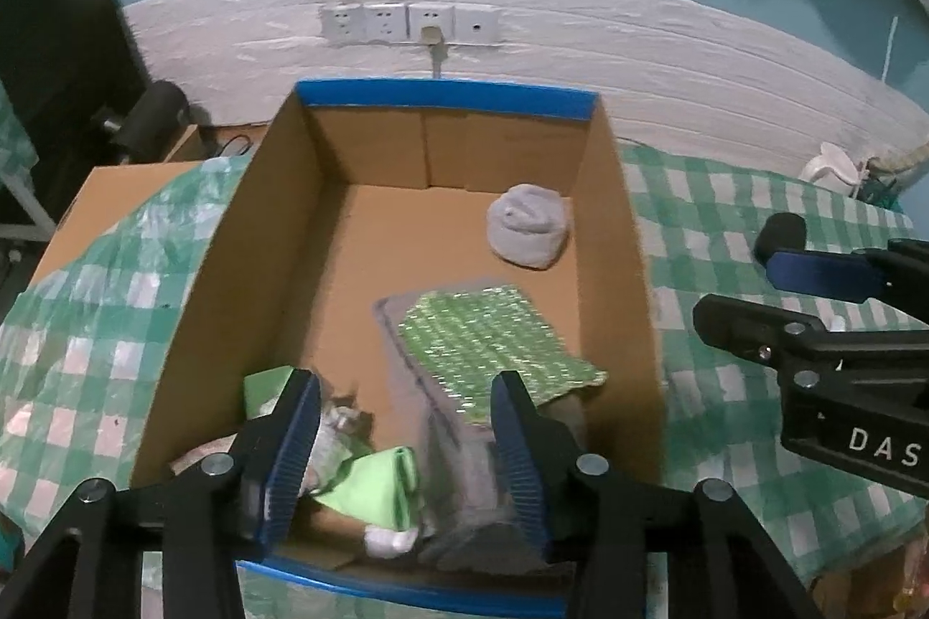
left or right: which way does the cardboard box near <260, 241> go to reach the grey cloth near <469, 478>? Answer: right
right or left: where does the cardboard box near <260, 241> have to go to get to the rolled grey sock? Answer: right
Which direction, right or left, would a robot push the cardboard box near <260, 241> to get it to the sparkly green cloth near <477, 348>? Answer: right
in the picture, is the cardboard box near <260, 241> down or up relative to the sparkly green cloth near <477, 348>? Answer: up
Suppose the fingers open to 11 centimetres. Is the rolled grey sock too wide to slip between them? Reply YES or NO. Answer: NO
